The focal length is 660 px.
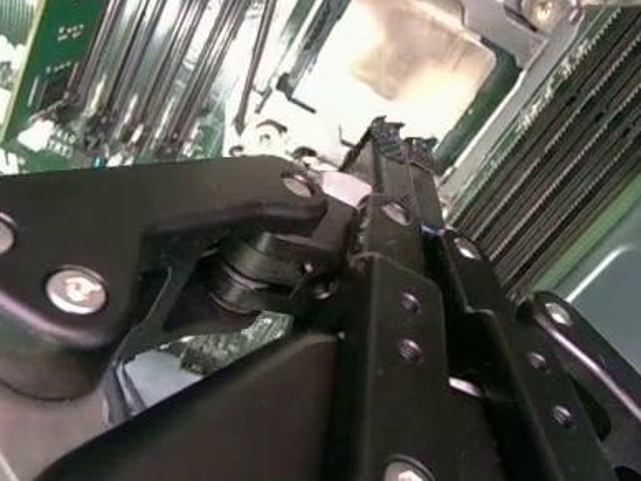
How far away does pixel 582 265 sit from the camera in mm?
218

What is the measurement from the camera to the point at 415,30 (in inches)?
6.66

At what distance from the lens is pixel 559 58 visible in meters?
0.177

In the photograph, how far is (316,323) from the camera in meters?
0.103

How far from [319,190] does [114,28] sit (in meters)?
0.093

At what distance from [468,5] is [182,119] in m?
0.088

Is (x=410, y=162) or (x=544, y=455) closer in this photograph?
(x=544, y=455)

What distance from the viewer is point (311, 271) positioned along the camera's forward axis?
0.368 feet

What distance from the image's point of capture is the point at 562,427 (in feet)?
0.268

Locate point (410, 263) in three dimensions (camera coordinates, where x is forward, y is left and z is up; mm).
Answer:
(111, -15, -4)

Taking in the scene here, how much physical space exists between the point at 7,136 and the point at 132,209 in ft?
0.318

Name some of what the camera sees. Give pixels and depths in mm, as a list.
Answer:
- cpu (397, 61): 174 mm

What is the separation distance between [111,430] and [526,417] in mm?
49

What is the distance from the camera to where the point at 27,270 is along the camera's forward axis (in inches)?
2.72

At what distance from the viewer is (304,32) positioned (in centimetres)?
17.4

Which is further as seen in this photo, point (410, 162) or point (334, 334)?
point (410, 162)

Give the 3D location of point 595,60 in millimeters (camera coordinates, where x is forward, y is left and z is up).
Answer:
(177, -76, 50)

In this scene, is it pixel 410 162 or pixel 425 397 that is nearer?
pixel 425 397
